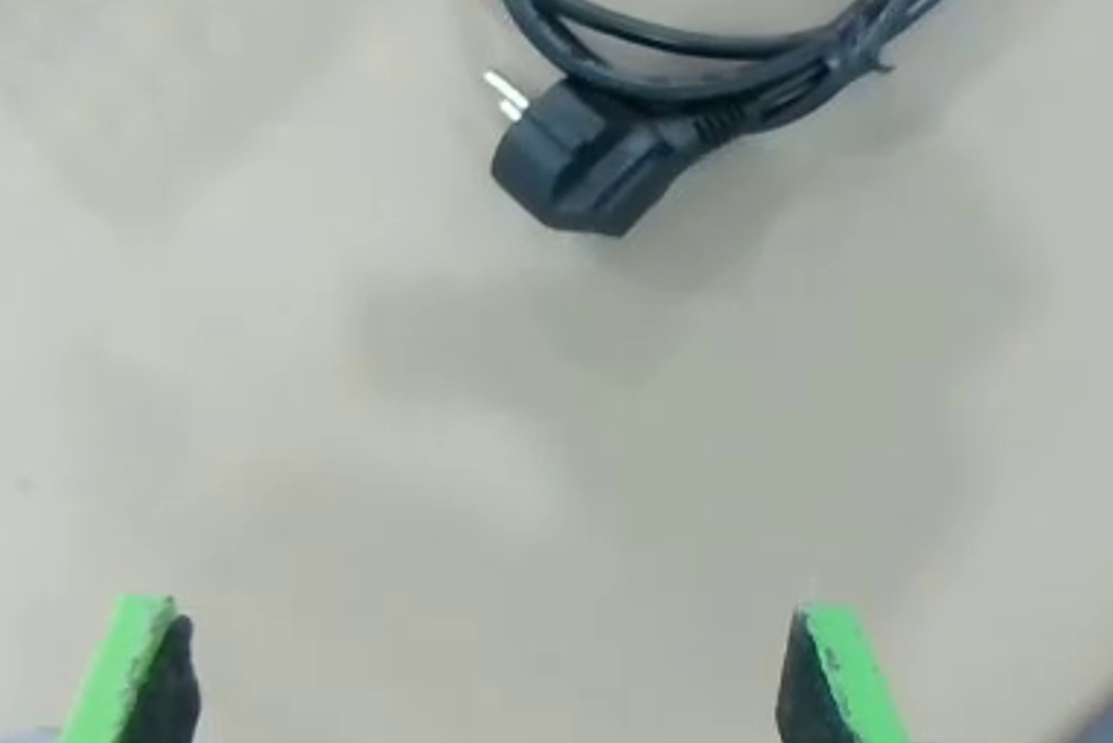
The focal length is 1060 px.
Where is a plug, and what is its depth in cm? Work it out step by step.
Position in the image: (584, 161)
Endpoints: (556, 229), (602, 94)
Span in pixels = sqrt((602 - 556)^2 + (229 - 94)^2) = 143 px
True span: about 3.7 cm
Distance = focal length * true span / span in pixels = 1060 * 3.7 / 143 = 27.4 cm
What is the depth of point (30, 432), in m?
0.31
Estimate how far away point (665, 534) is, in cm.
31.3
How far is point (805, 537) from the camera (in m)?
0.31
